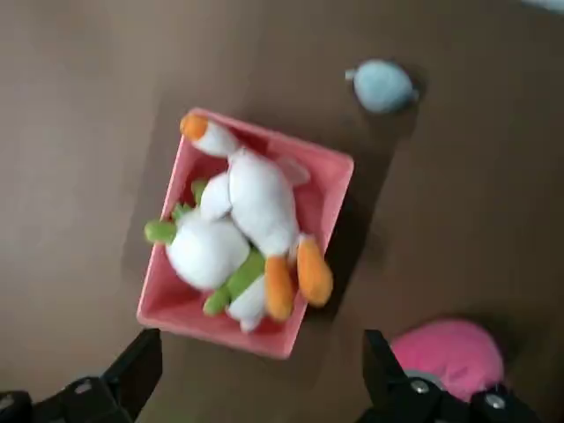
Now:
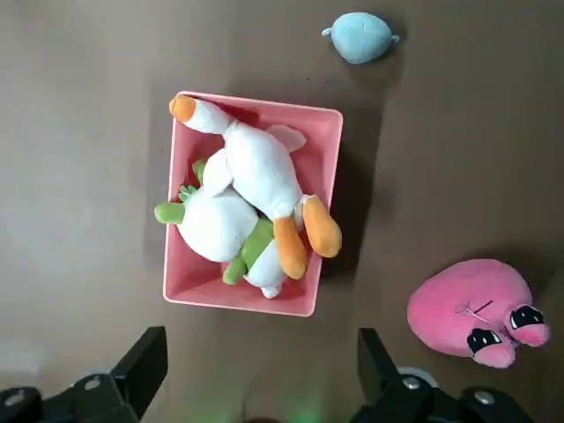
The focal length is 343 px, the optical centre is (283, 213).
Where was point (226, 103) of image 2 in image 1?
[237, 129]
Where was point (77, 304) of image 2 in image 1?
[40, 305]
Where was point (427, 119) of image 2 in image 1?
[432, 176]
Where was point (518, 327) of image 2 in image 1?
hidden
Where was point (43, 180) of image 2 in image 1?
[27, 169]
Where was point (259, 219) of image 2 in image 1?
[251, 252]
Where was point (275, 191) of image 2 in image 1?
[273, 227]
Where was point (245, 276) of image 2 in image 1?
[227, 308]
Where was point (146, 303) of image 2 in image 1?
[115, 315]
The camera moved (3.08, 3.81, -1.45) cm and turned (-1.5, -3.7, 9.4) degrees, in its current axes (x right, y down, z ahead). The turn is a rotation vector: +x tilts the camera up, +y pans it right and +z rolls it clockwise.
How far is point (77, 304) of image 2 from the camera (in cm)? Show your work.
In image 1: (40, 305)
Lens distortion: small
Corrected for the turn = (40, 305) rotated by (1.5, 3.7, -9.4) degrees = (90, 327)
Shift in y = 327 - 304 = 23 px
Pixels from centre = 327 - 213 = 114 px
Depth = (focal length · move down - pixels from centre · move ahead) / shift = (343 · 3.81 - 114 · (-1.45)) / 23 = (1306.83 - (-165.3)) / 23 = 1472.13 / 23 = 64.0 cm
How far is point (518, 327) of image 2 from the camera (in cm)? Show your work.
In image 1: hidden, so can't triangulate
Depth ≈ 46.2 cm
